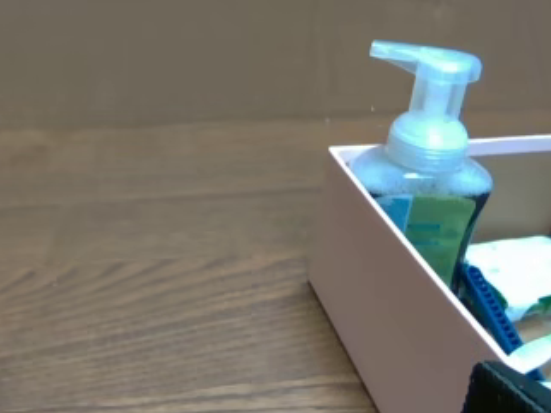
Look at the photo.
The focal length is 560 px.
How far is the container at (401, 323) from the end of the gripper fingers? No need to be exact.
~196 mm

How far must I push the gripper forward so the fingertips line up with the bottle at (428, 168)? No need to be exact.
~205 mm

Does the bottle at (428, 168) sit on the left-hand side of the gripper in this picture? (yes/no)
no

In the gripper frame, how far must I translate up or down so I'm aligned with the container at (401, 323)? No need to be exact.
102 mm down

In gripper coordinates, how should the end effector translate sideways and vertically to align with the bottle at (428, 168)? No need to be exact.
126 mm right, 53 mm down

